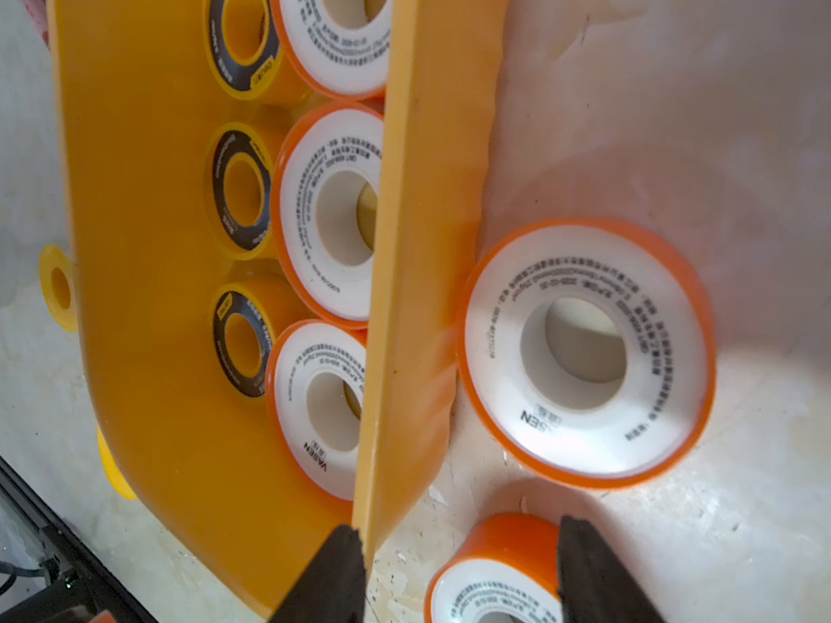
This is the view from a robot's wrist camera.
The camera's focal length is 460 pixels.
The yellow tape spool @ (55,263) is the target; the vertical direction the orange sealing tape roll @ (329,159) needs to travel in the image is down.
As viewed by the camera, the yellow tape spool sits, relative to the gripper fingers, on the left.
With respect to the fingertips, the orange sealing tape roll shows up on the left side of the frame.
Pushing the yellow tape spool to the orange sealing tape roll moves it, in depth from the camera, closer
